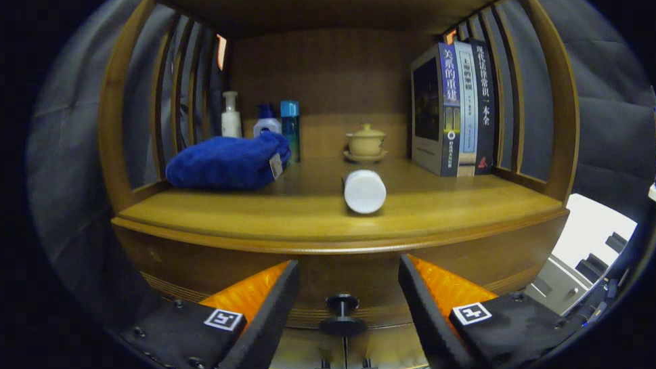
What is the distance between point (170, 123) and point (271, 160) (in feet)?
0.65

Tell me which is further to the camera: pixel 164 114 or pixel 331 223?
pixel 164 114

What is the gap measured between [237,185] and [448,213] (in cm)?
25.6

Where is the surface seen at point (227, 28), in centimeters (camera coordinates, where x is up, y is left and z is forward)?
(41.8, 25.4, 35.7)

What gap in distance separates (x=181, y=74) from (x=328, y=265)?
16.12 inches

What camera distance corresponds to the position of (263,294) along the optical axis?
0.10 meters

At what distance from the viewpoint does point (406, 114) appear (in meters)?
0.49

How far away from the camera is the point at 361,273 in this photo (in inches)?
6.41

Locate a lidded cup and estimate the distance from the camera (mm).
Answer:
(366, 143), 411 mm

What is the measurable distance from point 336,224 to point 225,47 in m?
0.56

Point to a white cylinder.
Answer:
(365, 191)

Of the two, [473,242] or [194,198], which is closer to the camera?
[473,242]

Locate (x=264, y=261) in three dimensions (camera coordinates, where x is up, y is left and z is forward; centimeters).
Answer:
(-7.2, 5.3, 16.6)

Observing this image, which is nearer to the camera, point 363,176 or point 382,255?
point 382,255

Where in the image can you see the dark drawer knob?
(342,313)

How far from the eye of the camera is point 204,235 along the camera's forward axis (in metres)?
0.18

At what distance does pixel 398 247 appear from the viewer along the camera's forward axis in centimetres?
15.8

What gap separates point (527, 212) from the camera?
165 mm

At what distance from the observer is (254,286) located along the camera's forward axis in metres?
0.11

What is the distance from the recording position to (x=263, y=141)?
1.187 ft

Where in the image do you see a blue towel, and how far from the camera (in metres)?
(225, 162), 0.276 metres
